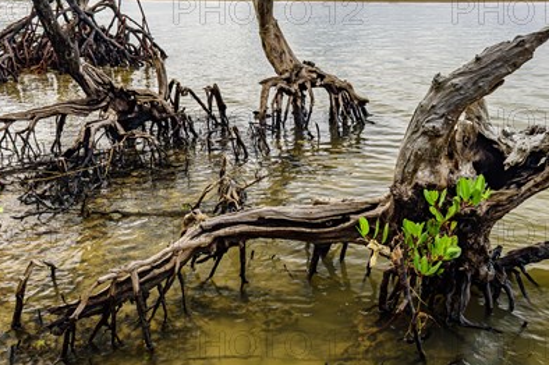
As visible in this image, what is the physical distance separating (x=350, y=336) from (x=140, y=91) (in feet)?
15.6

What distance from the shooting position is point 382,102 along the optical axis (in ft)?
32.4

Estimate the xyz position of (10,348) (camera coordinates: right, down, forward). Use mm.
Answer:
(-1476, 931, 3385)

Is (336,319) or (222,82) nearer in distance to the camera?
(336,319)

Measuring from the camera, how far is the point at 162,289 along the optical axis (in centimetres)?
366

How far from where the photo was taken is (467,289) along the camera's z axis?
137 inches

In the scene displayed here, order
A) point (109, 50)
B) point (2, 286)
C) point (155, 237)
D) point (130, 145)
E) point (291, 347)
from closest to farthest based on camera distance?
1. point (291, 347)
2. point (2, 286)
3. point (155, 237)
4. point (130, 145)
5. point (109, 50)

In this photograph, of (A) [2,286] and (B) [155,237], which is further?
(B) [155,237]

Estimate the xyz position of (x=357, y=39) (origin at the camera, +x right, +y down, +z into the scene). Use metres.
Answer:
(2.57, -4.43, 17.70)

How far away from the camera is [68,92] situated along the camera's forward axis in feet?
36.8

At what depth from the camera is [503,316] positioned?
363 cm

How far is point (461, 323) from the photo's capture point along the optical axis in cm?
342

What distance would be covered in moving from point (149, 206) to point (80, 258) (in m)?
1.15

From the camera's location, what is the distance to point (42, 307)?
12.8ft

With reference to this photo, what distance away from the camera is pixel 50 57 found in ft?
43.9

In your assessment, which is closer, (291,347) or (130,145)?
(291,347)

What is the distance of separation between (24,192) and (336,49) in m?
11.4

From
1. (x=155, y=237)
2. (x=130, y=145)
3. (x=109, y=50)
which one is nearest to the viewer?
(x=155, y=237)

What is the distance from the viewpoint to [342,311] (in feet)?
12.4

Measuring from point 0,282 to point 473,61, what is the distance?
3.49 metres

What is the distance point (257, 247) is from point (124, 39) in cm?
1069

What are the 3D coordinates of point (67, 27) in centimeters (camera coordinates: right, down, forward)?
(-397, -300, 1130)

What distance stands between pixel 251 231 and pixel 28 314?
4.99 ft
